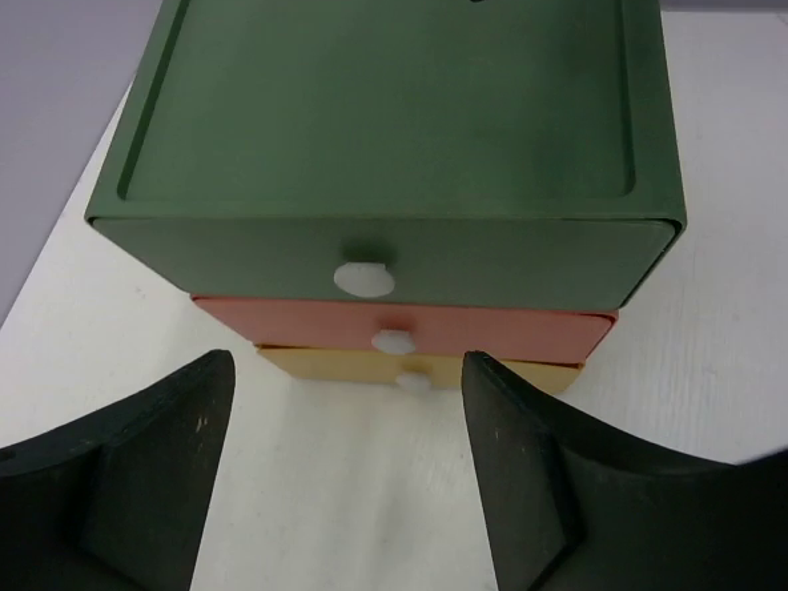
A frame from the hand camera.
[INFO] TCP to the orange drawer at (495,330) along tool axis (cm): 5.3
[INFO] the orange drawer horizontal side vs hand: right
[INFO] range to the drawer box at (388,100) (cm): 16.8
[INFO] the drawer box left/right from fingers (cm; count right as positive): 1.3
